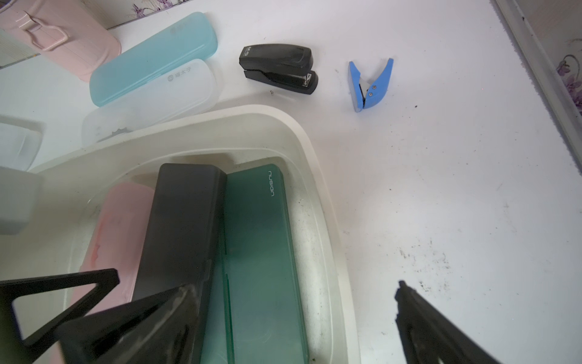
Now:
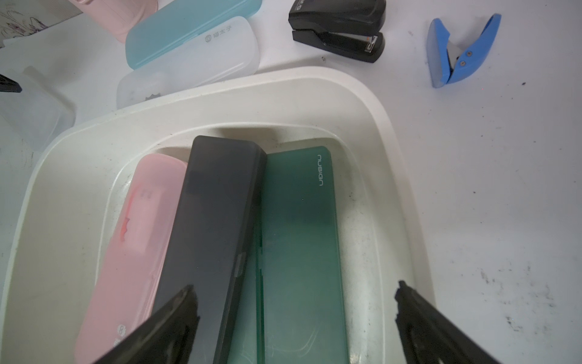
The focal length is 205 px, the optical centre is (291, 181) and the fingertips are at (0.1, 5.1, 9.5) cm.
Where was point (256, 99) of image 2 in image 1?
[212, 131]
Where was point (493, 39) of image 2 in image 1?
[389, 77]
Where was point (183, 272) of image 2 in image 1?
[155, 285]
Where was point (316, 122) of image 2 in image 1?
[266, 144]
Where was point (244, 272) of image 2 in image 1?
[212, 277]
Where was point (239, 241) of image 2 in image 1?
[204, 251]
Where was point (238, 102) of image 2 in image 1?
[197, 134]
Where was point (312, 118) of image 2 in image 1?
[262, 142]
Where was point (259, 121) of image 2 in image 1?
[218, 147]
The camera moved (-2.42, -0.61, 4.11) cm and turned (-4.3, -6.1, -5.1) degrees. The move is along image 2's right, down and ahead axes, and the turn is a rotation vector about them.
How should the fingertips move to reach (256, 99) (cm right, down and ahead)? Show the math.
Match in image 1: (212, 131)
Lens distortion: small
With the camera's turn undone = (212, 131) rotated by (4.3, 6.1, 5.1) degrees = (240, 110)
Parallax in x = 240 - 256 = -16 px
Pixels from centre = 240 - 291 = -51 px
Depth = (focal length * move right - pixels from centre * move ahead) / parallax = (205 * (-2.42) - (-51) * 4.11) / (-16) = (-496.1 - (-209.61)) / (-16) = -286.49 / (-16) = 17.9 cm
Right of the camera ~ -3.1 cm
Down from the camera ~ -6.6 cm
From the fingertips = (right, down, depth) - fingertips = (-3.1, -6.6, 17.9) - (0.1, 5.1, 9.5) = (-3.2, -11.7, 8.4) cm
If I closed now, would that point be between the fingertips? no
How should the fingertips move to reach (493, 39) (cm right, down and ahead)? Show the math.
Match in image 1: (389, 77)
Lens distortion: small
With the camera's turn undone = (389, 77) rotated by (4.3, 6.1, 5.1) degrees = (433, 61)
Parallax in x = 433 - 493 = -60 px
Pixels from centre = 433 - 291 = 142 px
Depth = (focal length * move right - pixels from centre * move ahead) / parallax = (205 * (-2.42) - 142 * 4.11) / (-60) = (-496.1 - 583.62) / (-60) = -1079.72 / (-60) = 18.0 cm
Right of the camera ~ 17.9 cm
Down from the camera ~ -11.7 cm
From the fingertips = (right, down, depth) - fingertips = (17.9, -11.7, 18.0) - (0.1, 5.1, 9.5) = (17.8, -16.8, 8.5) cm
If I closed now, would that point be between the fingertips? no
